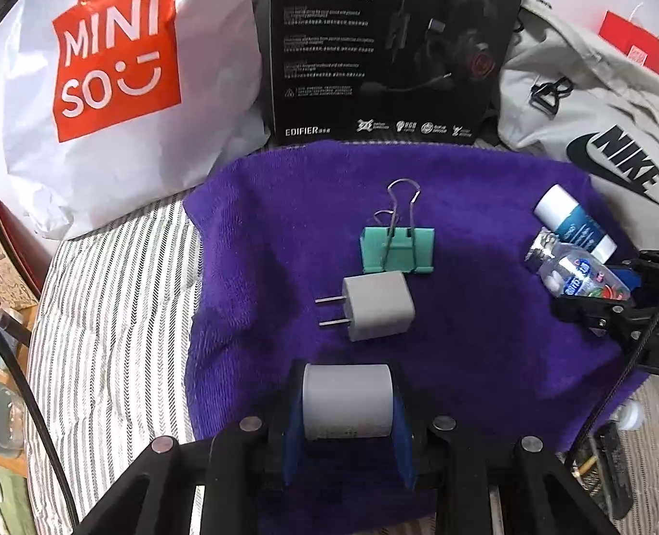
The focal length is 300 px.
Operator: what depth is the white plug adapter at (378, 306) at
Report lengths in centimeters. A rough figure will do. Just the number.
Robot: 13
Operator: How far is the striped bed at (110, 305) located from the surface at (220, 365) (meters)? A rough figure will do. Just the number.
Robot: 0.12
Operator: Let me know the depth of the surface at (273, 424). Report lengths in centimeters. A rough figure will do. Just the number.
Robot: 7
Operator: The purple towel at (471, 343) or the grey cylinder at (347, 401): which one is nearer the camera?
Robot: grey cylinder
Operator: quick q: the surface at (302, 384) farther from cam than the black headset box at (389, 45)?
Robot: Nope.
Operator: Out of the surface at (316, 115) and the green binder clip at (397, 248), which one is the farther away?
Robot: surface at (316, 115)
